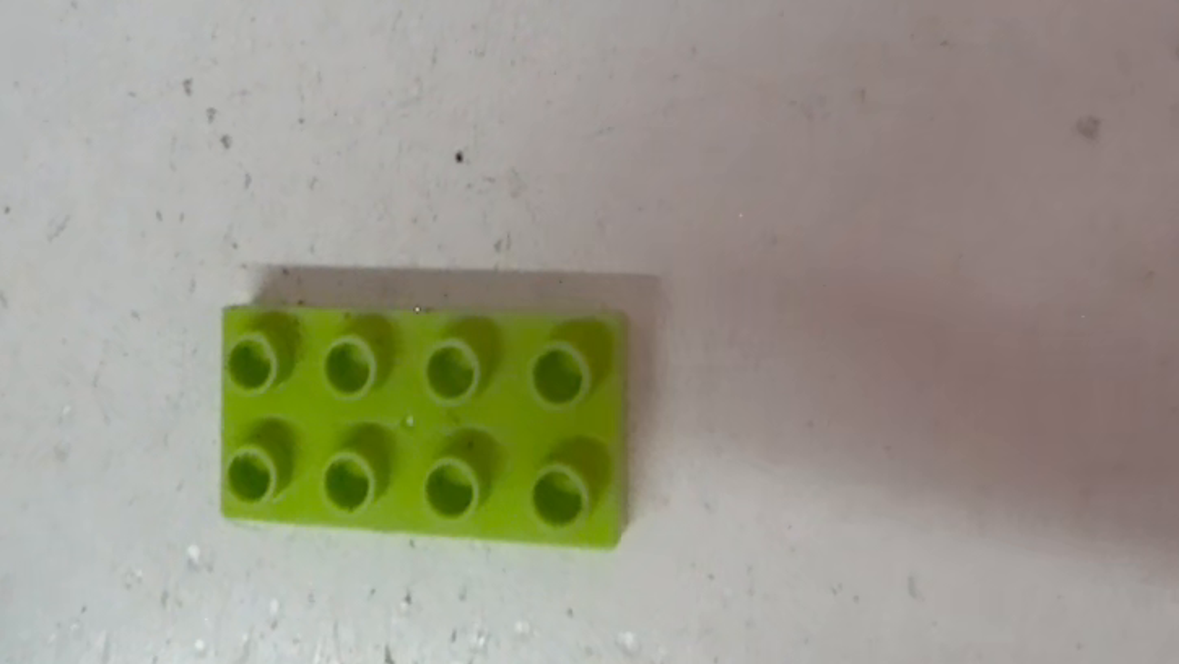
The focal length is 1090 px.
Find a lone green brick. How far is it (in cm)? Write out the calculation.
Position in the image: (425, 425)
Edges: (221, 423), (624, 431)
Apparent size = √((624 − 221)² + (431 − 423)²) = 403 px
Physical size ≈ 6.3 cm
Depth = focal length × physical size / apparent size = 1090 × 6.3 / 403 = 17.0 cm
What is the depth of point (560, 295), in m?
0.17
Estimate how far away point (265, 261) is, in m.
0.18
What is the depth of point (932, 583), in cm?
15.5
